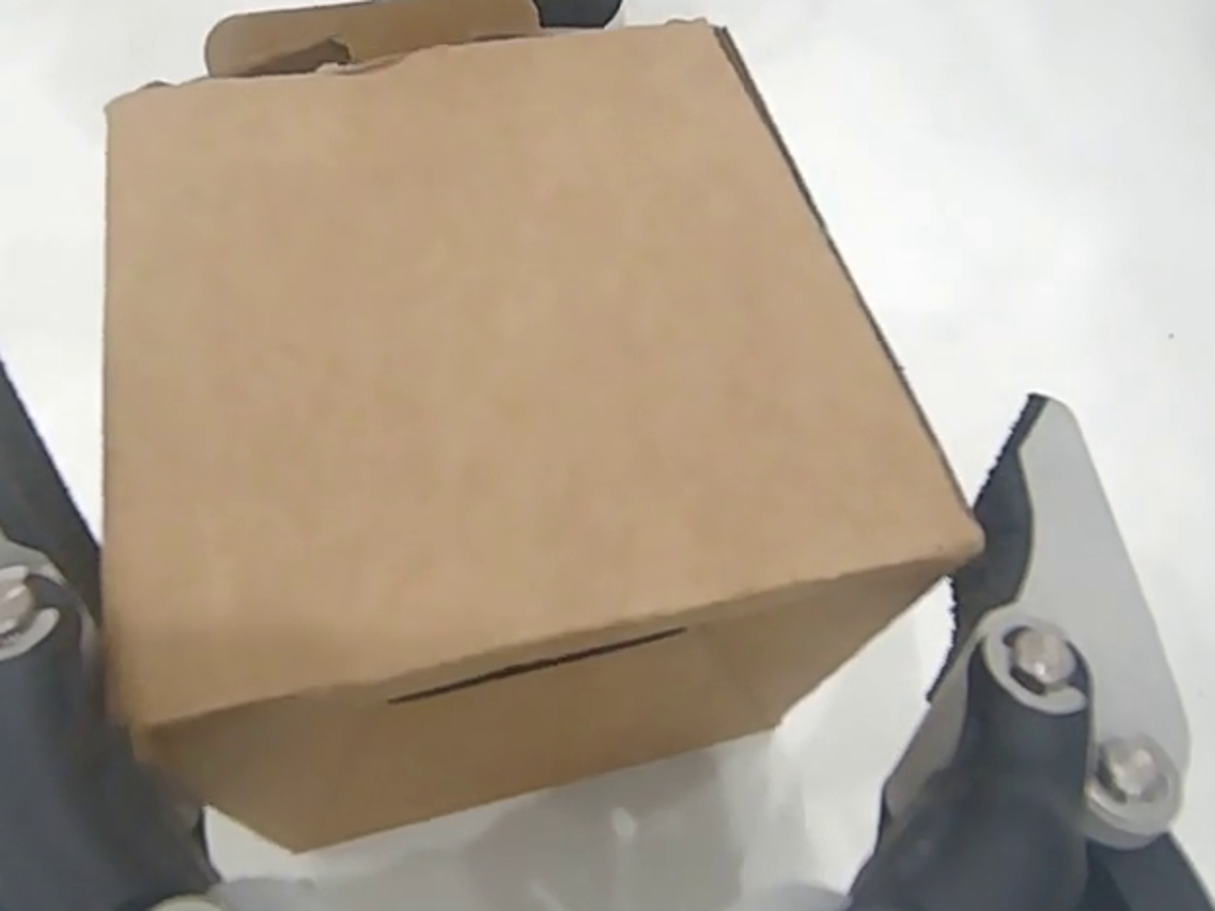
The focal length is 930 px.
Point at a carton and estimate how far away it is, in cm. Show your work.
Pixel: (493, 367)
Edge pixels: (105, 487), (900, 371)
Apparent span = sqrt((900 - 105)^2 + (487 - 371)^2) = 803 px
Real span ≈ 8.0 cm
Distance = focal length * real span / apparent span = 930 * 8.0 / 803 = 9.3 cm
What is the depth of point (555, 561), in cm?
8.2
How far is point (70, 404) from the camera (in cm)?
18.4
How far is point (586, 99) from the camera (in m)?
0.12
